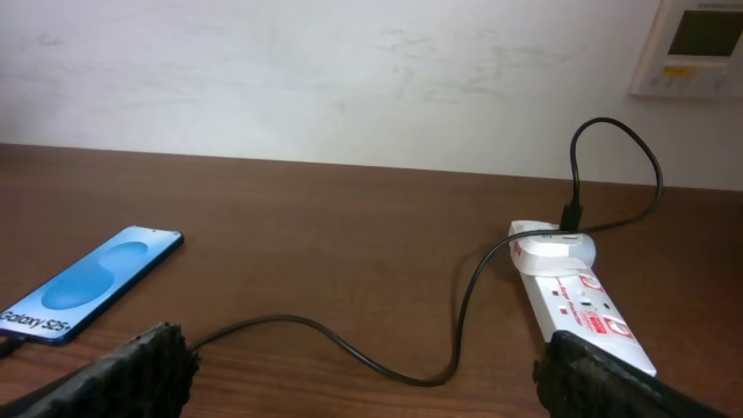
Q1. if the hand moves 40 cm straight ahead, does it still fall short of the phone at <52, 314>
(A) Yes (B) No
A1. (B)

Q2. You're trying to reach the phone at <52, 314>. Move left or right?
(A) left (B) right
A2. (A)

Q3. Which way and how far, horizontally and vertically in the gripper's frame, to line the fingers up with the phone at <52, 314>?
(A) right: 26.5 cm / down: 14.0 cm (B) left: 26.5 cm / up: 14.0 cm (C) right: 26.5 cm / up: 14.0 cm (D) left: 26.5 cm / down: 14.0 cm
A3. (D)

